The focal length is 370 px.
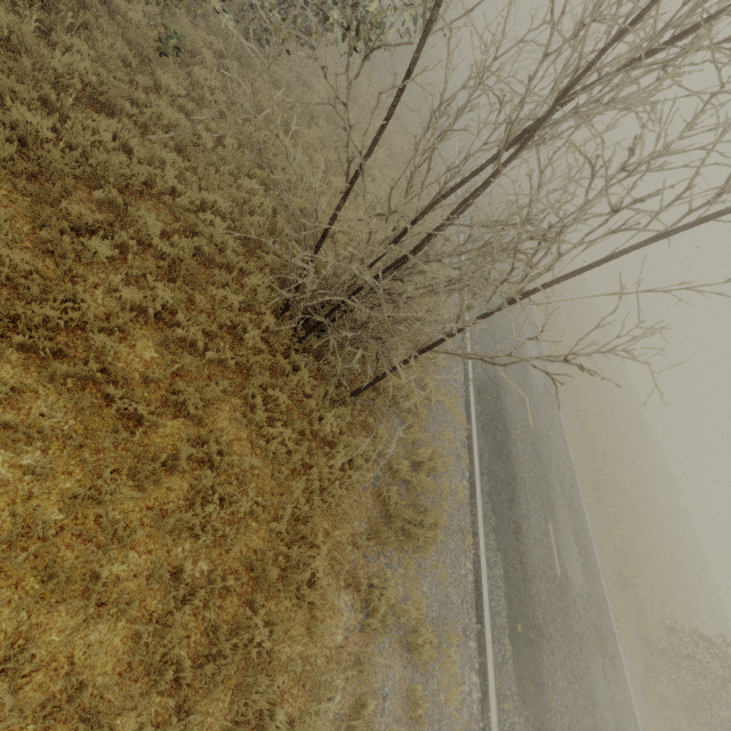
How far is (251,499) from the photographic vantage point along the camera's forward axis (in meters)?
5.55

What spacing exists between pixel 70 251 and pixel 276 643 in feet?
21.0

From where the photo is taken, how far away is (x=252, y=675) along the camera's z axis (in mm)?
4699

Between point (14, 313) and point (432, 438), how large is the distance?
8.39 m

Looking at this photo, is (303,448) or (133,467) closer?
(133,467)

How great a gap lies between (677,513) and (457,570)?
84.7ft

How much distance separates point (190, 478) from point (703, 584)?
30596mm

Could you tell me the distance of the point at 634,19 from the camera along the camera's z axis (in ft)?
11.5

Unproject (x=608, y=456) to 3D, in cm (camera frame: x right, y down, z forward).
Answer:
(1295, 484, 1950)

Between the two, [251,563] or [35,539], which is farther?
[251,563]

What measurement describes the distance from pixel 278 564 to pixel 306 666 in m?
1.41

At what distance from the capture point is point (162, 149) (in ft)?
24.6

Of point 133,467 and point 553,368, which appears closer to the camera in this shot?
point 133,467

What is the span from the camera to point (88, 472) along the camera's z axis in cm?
465

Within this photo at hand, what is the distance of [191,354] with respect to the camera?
624 centimetres

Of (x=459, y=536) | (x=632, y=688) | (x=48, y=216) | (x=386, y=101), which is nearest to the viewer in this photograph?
(x=48, y=216)

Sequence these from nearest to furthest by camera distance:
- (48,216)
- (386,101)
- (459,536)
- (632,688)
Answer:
(48,216)
(459,536)
(632,688)
(386,101)

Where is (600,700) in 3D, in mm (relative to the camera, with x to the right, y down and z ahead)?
(6015, 8591, 9367)

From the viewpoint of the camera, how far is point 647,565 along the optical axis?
54.4 feet

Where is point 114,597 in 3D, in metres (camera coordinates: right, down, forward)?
(-2.96, 2.74, 4.32)

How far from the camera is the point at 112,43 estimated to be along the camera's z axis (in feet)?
25.3

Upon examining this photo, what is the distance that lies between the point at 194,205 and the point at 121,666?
7.52 metres

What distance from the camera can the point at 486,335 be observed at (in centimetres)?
1477
